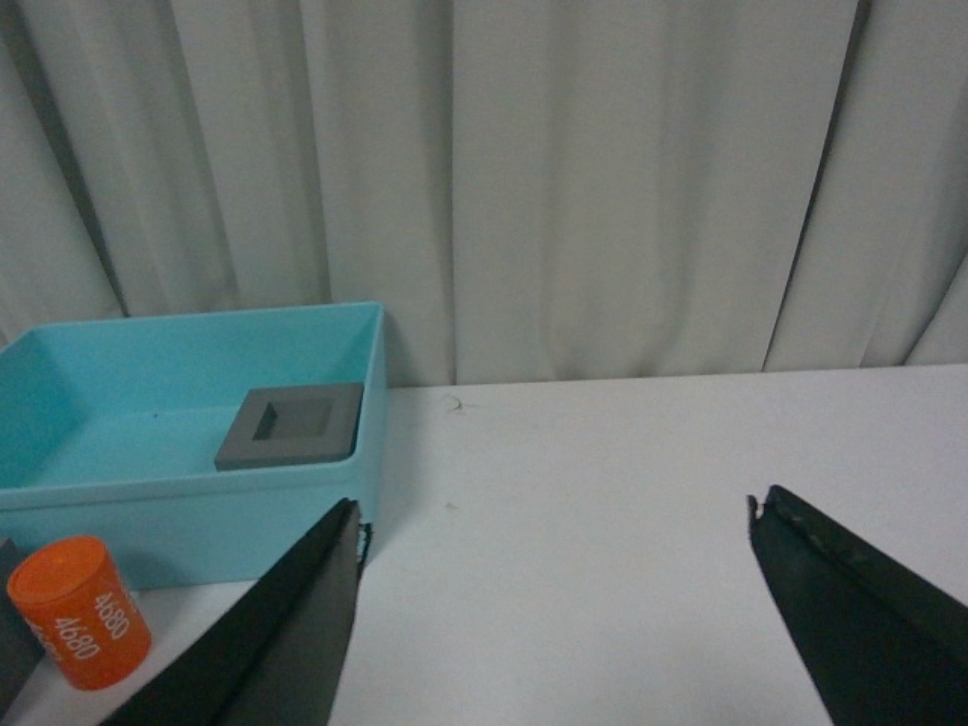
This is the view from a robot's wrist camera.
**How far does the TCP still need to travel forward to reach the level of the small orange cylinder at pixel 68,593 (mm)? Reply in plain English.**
136 millimetres or so.

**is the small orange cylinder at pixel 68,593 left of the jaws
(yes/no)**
Yes.

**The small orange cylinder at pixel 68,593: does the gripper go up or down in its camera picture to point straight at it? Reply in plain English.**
It's down.

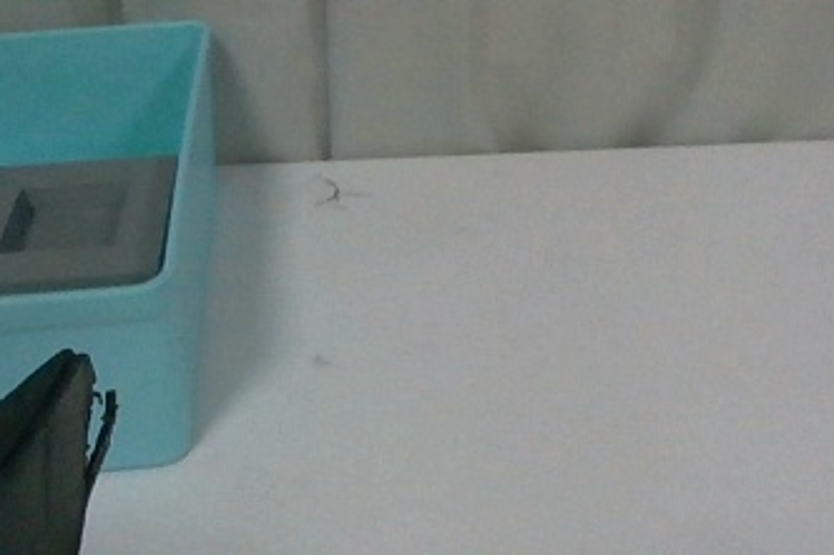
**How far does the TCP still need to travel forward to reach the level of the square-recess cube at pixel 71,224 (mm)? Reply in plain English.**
291 millimetres or so.

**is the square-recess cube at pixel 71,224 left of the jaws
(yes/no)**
Yes.

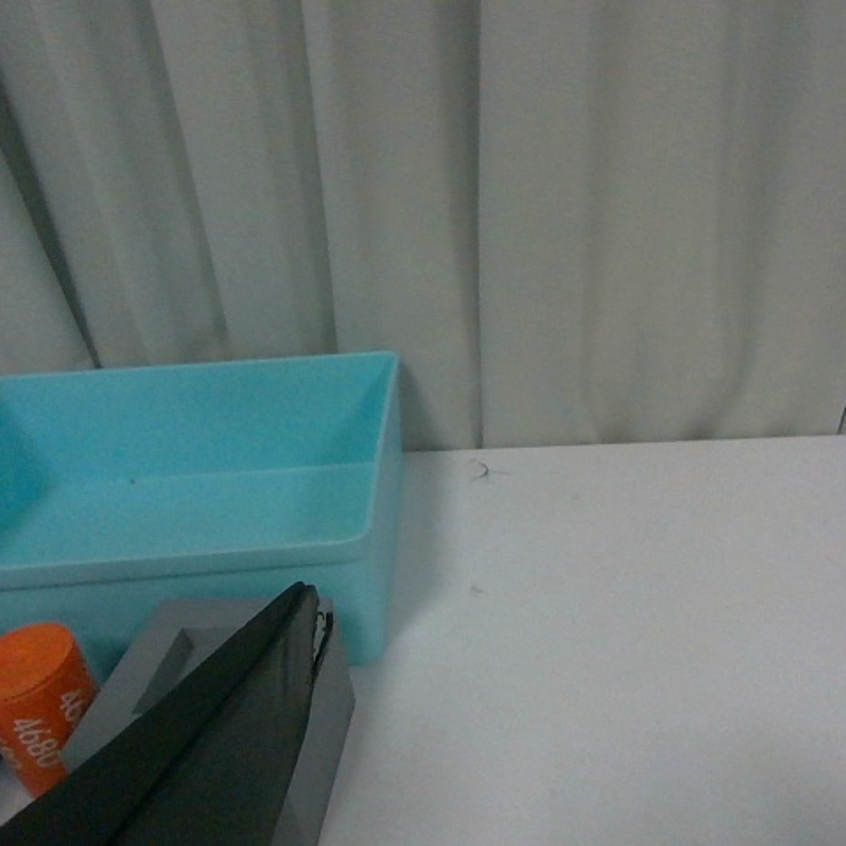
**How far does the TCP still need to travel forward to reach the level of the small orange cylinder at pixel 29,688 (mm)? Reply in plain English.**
136 millimetres or so.

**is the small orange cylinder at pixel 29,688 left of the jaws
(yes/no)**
Yes.

